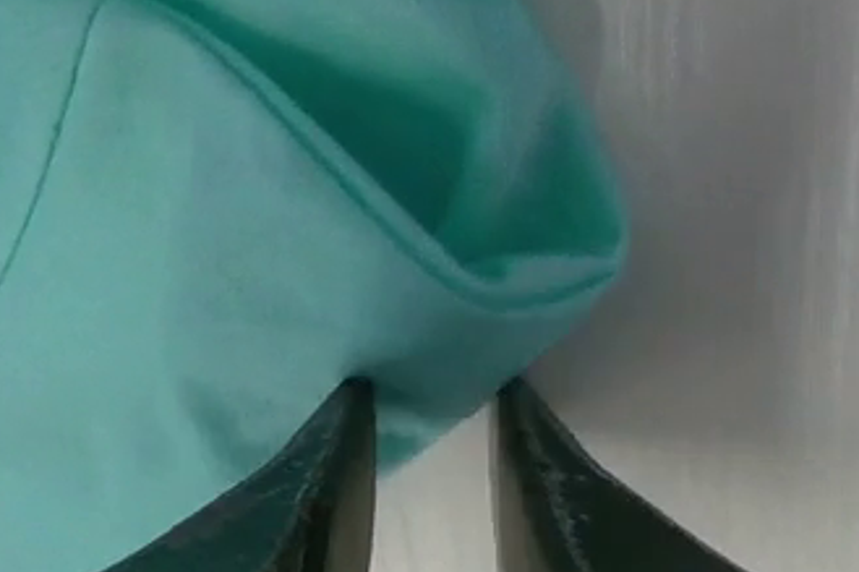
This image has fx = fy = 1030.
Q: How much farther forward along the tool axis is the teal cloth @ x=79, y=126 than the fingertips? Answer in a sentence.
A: Depth-wise, along the approach, the teal cloth @ x=79, y=126 lies in front of the fingers by 2.3 centimetres.
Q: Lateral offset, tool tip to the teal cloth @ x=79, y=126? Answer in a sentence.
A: Centering the tool tip on the teal cloth @ x=79, y=126 calls for a sideways translation of 4.9 centimetres left.
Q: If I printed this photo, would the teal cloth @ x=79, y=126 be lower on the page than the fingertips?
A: No.
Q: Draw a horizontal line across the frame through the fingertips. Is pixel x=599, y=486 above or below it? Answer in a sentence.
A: Pixel x=599, y=486 appears below the fingertips in the frame.
